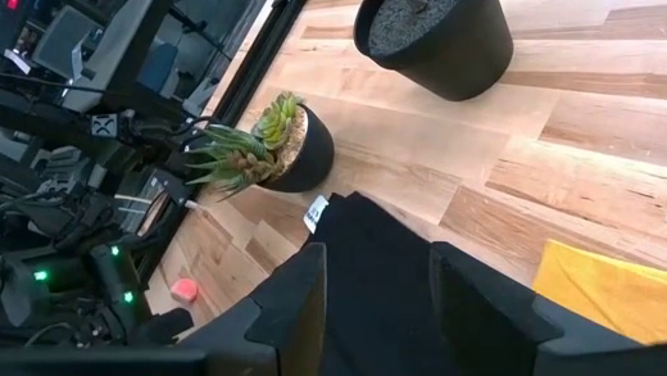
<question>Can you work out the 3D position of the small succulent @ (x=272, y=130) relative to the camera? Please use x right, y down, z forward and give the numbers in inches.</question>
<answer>[-3.0, -2.4, 17.6]</answer>
